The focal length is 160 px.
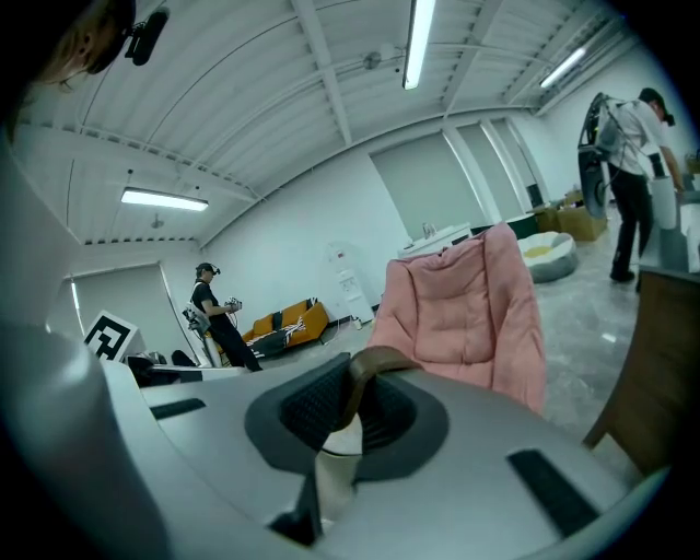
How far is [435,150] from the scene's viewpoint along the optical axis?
7.646ft

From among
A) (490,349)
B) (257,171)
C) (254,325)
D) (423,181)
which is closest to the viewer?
(490,349)

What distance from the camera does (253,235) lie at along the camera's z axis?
2865 millimetres

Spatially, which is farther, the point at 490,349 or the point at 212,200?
the point at 212,200

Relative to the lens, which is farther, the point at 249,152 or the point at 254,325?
the point at 254,325

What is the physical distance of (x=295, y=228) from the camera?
273.4 cm

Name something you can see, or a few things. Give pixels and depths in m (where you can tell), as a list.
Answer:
- armchair [470, 306]: 0.585 m
- backpack [595, 159]

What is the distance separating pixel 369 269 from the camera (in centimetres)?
266.2

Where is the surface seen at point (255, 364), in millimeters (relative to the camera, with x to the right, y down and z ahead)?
(-1087, 1008, 1596)

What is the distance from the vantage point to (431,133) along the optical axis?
2.288 m

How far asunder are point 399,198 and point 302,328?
8.331 feet

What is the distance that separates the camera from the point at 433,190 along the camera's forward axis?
7.954 feet

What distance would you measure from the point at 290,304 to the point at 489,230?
3.012 meters

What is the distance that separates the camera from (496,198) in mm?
2233

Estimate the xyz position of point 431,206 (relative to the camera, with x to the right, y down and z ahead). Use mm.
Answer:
(1334, -1164, 2458)

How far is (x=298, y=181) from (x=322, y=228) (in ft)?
3.275

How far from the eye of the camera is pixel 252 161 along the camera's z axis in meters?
1.915

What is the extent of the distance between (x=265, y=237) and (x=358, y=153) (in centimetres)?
224.3
